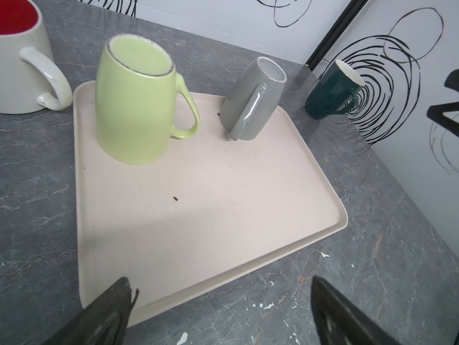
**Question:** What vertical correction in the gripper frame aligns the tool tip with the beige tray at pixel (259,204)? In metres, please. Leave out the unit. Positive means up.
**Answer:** -0.076

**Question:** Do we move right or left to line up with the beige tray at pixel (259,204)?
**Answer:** right

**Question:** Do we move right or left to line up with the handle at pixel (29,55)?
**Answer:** left

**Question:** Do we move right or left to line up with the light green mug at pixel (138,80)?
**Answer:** left

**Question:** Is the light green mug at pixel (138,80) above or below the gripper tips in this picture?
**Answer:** above

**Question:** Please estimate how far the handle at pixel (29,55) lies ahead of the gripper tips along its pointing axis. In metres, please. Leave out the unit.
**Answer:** 0.133

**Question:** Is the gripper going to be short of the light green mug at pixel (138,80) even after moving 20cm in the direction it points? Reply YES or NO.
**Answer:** NO

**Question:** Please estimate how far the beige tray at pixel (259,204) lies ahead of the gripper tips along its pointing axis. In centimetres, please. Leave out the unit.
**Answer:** 17.1

